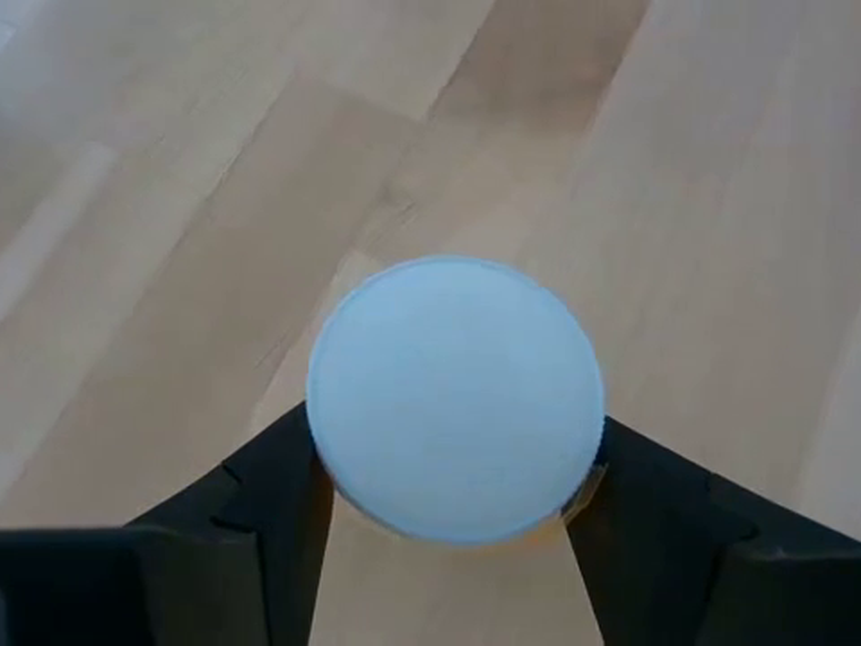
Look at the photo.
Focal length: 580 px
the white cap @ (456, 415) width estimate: 1.8 in
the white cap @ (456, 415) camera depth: 3.4 in
